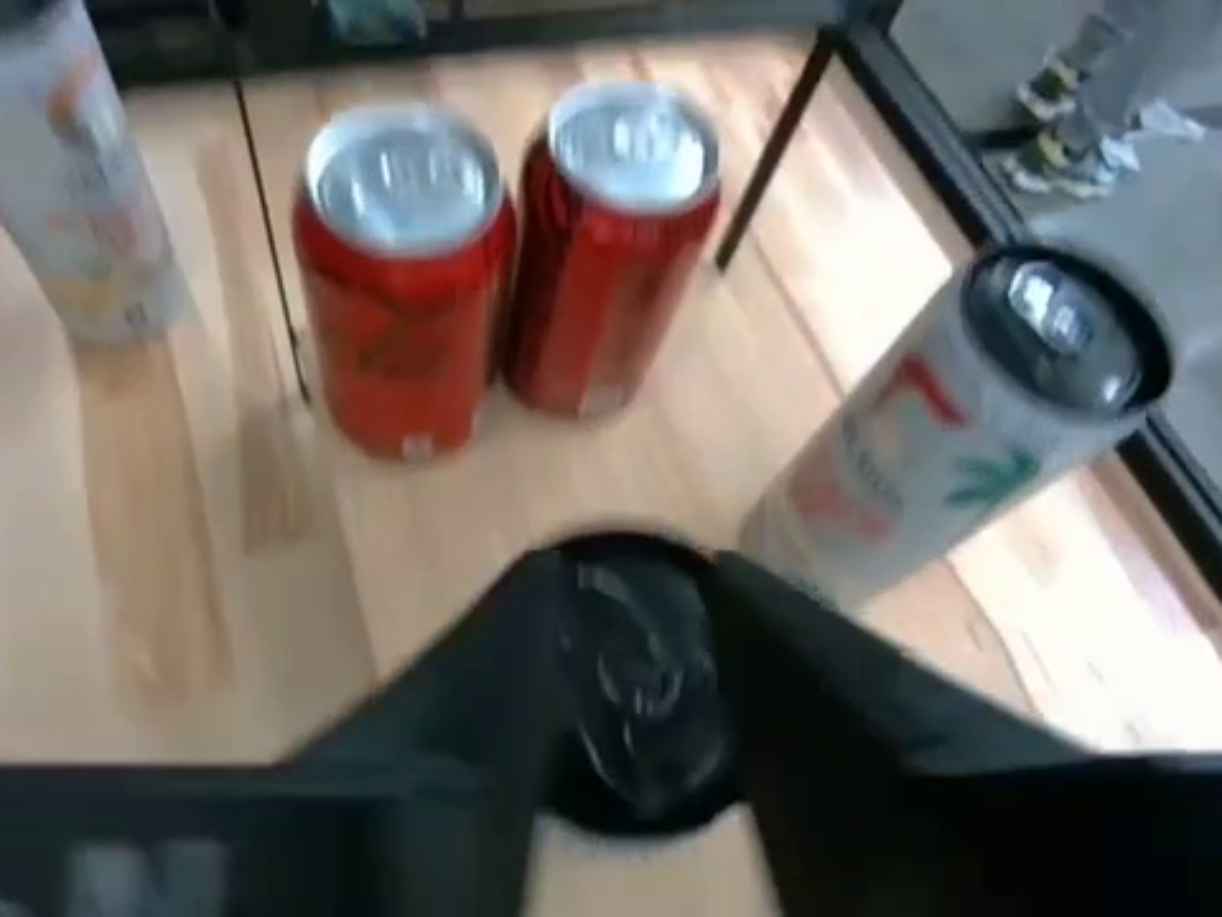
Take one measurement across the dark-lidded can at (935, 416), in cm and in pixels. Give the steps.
True size ≈ 5.0 cm
Edges: (878, 365), (1024, 496)
Size in the image = √((1024 - 878)² + (496 - 365)²) = 196 px
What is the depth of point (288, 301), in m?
0.40
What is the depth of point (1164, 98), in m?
2.09
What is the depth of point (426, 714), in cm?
6.4
